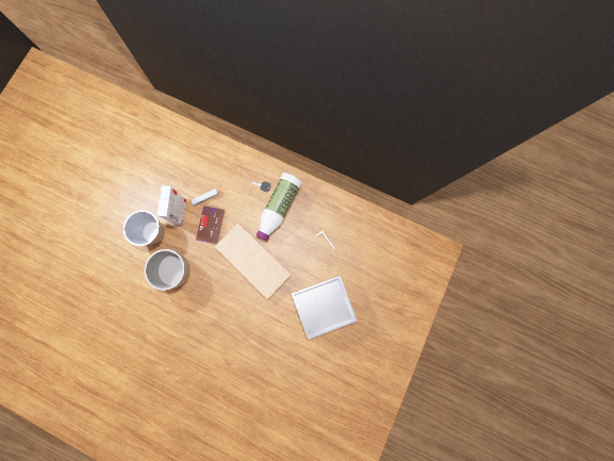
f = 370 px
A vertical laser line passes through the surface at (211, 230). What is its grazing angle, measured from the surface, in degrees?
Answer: 90°
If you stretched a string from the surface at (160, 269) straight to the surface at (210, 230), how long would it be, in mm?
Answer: 149 millimetres
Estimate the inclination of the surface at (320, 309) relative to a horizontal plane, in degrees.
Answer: 0°
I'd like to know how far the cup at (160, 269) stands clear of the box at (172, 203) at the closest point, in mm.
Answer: 64 millimetres
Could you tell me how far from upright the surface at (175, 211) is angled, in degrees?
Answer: 0°
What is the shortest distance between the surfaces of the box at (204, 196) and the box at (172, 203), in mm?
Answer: 16 millimetres
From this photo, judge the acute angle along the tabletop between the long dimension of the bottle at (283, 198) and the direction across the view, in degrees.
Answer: 64°
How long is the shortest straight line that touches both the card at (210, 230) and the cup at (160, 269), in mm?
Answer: 48 millimetres
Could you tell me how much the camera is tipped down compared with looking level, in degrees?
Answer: 82°
